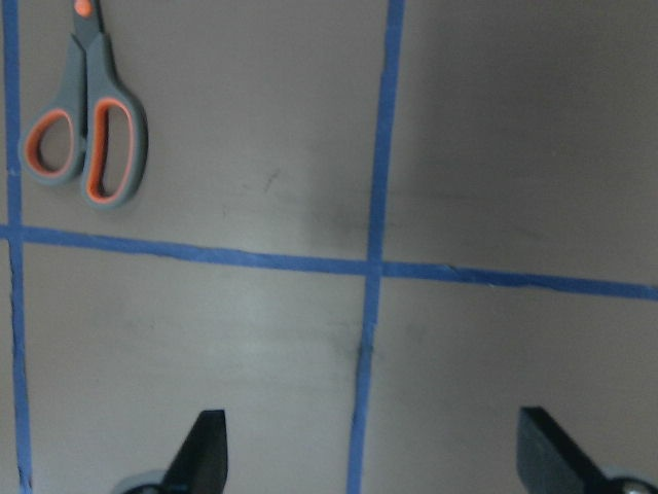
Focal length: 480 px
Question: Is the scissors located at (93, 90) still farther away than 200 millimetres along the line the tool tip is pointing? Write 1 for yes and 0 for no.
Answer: 0

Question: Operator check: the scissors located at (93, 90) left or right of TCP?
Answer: left

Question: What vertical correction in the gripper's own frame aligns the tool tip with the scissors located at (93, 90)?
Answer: 142 millimetres up

